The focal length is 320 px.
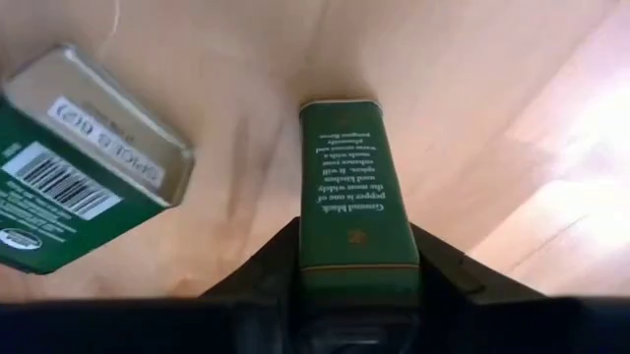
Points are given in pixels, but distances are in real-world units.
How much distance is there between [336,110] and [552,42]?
8.0 cm

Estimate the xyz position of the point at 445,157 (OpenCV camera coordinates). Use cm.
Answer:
(5.9, -0.9, 14.3)

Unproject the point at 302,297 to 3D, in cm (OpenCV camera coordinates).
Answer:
(-0.3, 2.7, 7.1)

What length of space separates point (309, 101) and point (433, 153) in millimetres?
61

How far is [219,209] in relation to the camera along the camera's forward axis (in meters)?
0.157

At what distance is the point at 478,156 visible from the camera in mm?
144

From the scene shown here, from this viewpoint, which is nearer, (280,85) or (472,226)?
(280,85)

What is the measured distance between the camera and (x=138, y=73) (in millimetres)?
110

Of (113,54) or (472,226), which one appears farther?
(472,226)

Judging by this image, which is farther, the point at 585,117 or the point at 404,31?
the point at 585,117

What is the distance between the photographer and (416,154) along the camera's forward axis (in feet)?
0.463

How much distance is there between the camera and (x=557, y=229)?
18.5 centimetres

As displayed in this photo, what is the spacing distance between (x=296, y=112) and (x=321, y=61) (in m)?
0.022

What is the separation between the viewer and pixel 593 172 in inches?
6.12

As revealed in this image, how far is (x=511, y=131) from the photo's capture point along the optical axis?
136 mm

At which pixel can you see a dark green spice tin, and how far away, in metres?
[355,187], 0.087 metres

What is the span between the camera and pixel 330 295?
0.069m

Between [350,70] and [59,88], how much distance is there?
0.091 metres
